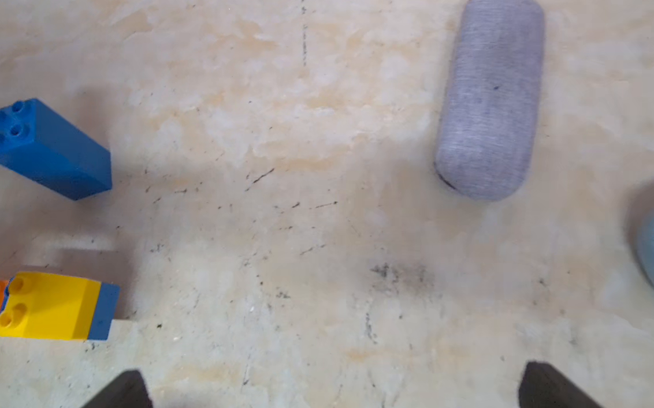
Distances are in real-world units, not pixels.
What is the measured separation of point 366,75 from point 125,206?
218mm

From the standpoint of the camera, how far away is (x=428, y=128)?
30.2cm

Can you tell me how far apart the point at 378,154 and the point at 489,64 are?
3.89 inches

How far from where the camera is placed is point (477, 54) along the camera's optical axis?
0.274 meters

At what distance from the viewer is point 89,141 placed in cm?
29.5

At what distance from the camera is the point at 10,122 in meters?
0.249

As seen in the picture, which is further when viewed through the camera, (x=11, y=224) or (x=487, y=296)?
(x=11, y=224)

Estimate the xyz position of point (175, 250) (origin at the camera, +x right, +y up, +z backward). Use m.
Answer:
(-0.111, -0.031, -0.292)

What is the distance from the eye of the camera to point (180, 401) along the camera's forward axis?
259 millimetres

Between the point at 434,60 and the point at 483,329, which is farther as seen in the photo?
the point at 434,60

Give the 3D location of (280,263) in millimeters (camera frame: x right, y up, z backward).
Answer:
(-32, -38, -280)

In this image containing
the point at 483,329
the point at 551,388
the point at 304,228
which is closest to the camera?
the point at 551,388

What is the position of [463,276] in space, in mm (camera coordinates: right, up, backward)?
(93, -44, -264)

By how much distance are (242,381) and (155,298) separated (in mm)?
84

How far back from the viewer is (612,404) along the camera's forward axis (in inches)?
9.24

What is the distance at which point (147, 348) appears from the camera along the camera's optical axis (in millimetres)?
271

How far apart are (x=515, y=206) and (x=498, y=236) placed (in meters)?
0.025

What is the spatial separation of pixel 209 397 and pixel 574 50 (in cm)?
36.7

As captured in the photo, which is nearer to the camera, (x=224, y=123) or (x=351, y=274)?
(x=351, y=274)

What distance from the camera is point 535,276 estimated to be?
26.0cm

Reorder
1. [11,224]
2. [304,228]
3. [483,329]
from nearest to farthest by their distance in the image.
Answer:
[483,329] < [304,228] < [11,224]

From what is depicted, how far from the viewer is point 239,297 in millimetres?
275

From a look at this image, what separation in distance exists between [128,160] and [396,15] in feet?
0.849
